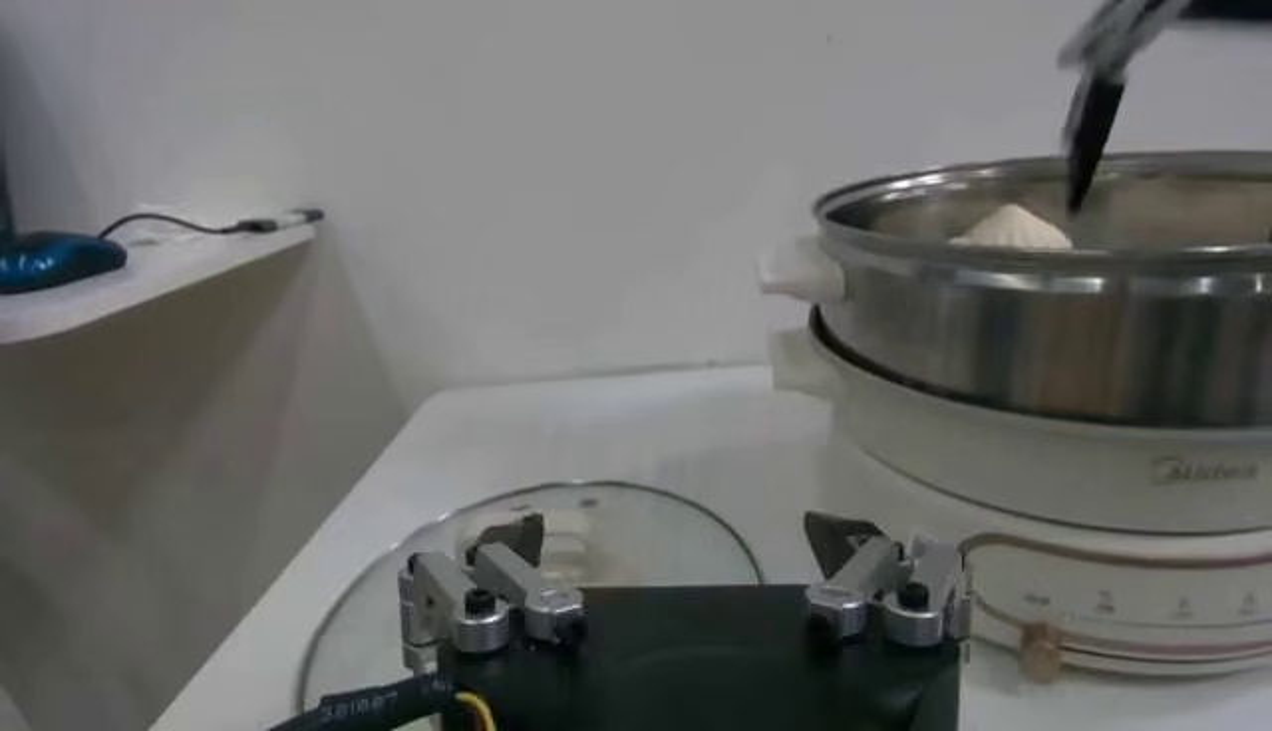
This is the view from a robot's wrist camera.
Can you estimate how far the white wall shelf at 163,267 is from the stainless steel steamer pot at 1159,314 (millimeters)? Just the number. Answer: 660
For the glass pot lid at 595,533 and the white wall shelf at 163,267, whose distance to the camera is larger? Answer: white wall shelf
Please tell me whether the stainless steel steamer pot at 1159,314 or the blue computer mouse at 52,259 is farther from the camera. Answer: blue computer mouse
